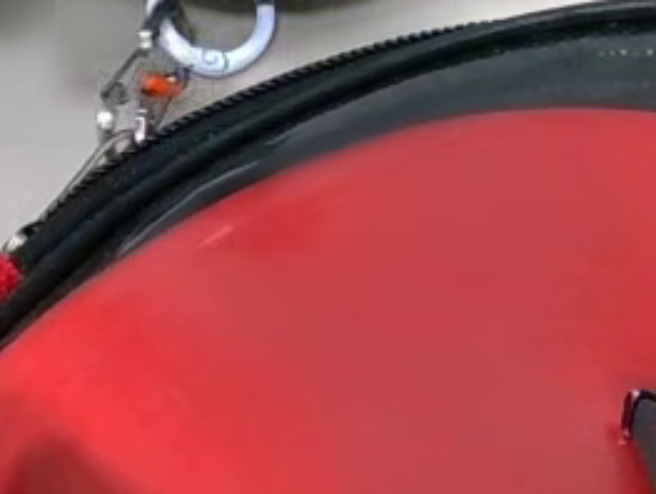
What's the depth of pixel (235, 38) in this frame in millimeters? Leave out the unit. 162
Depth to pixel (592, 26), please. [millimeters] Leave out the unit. 136
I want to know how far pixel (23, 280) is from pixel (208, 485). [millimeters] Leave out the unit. 37
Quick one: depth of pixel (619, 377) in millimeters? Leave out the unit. 108
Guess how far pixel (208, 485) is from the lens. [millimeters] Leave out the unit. 101
